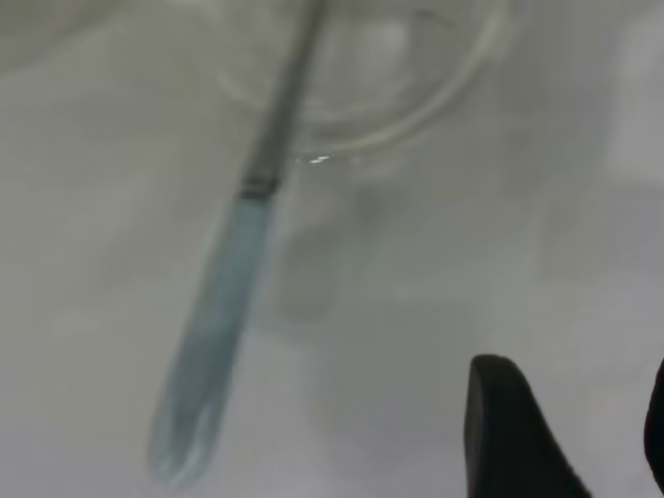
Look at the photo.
**Question:** Depth reading at the cup lid at 415,114 (centimetres)? A rough figure will do.
**Answer:** 15 centimetres.

**Question:** The blue spoon at 213,343 is less than 40 centimetres from camera, true?
**Answer:** Yep.

**Question:** Of the two, pixel 50,448 and pixel 445,16, which is closest to the camera?
**Answer:** Pixel 445,16.

**Question:** How far into the scene is pixel 634,209, counting from the camera (centimetres)? A rough figure will do.
**Answer:** 16 centimetres.

**Question:** At what distance from the camera does pixel 503,256 appear (centimetres)? A rough figure will do.
**Answer:** 17 centimetres.

**Question:** Guess how far pixel 358,183 is from the lens. (in centimetres) A rough figure will do.
**Answer:** 16 centimetres.

